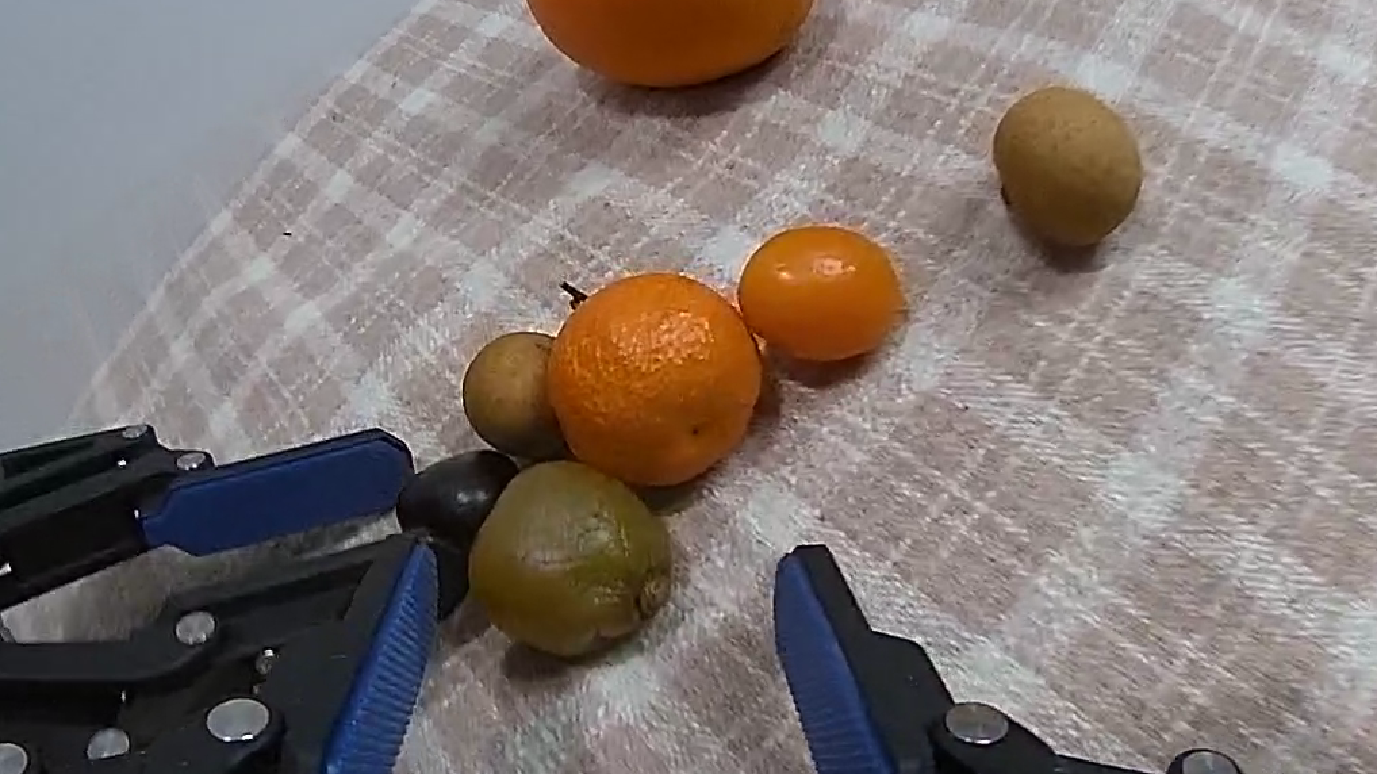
**Question:** Does the green fruit stretch wider than 0.6 in? Reply YES or NO.
**Answer:** YES

